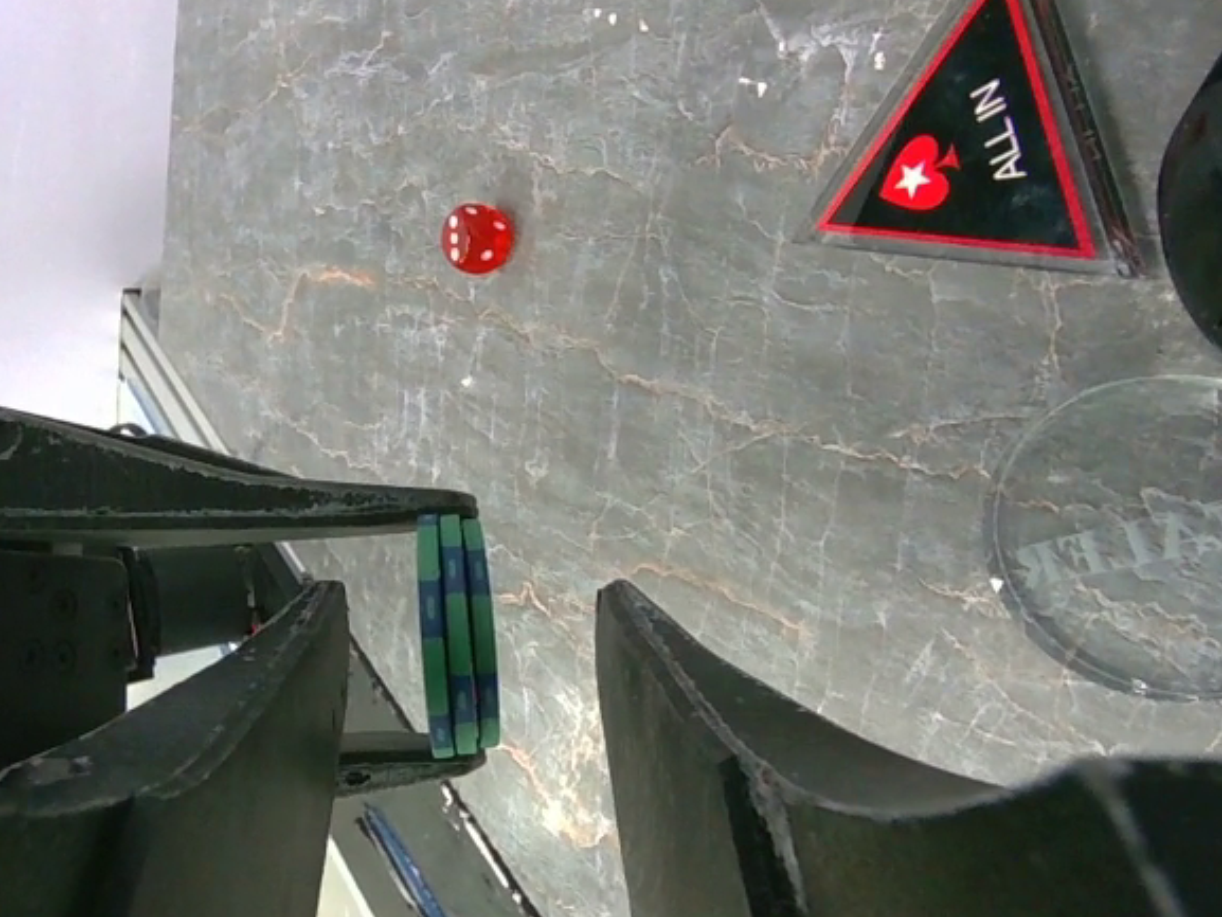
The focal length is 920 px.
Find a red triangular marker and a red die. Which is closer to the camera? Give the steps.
Red triangular marker: pixel (975, 181), depth: about 17.7 cm
Red die: pixel (475, 234), depth: about 30.4 cm
Comparison: 17.7 < 30.4
Closer to the camera: red triangular marker
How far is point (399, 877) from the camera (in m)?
0.43
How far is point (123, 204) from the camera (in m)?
0.67
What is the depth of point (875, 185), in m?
0.19
